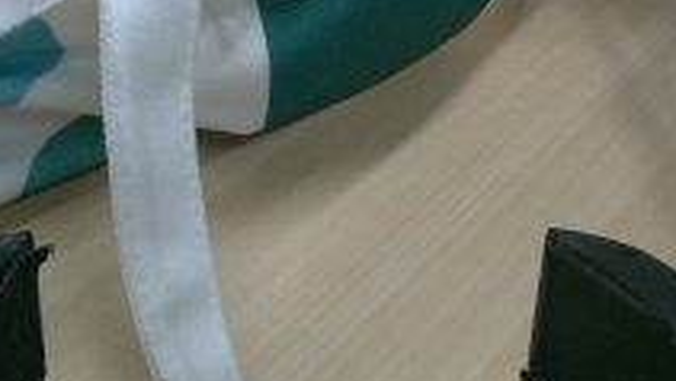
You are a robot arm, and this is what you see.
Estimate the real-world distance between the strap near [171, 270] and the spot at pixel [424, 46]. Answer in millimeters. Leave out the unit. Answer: 121
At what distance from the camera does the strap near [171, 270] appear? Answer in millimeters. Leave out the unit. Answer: 132
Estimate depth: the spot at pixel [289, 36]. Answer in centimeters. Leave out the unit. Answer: 16.8
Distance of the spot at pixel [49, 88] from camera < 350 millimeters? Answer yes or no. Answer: yes
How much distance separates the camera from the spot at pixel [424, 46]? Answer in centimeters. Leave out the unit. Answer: 22.0
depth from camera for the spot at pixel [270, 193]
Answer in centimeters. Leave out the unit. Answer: 19.4
